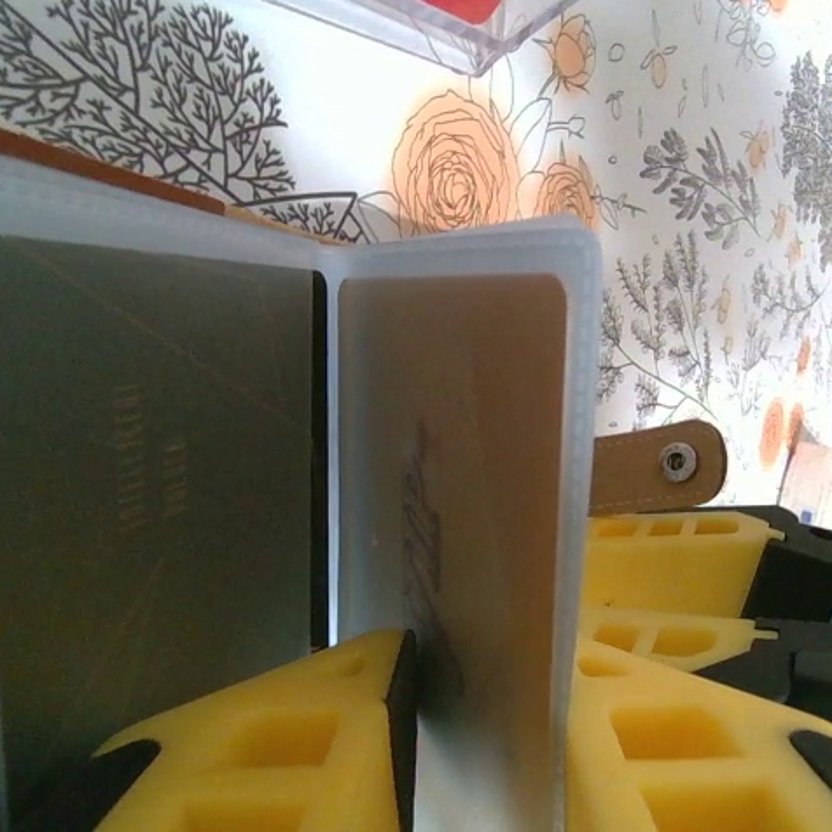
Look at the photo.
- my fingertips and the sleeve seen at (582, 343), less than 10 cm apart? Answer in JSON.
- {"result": true}
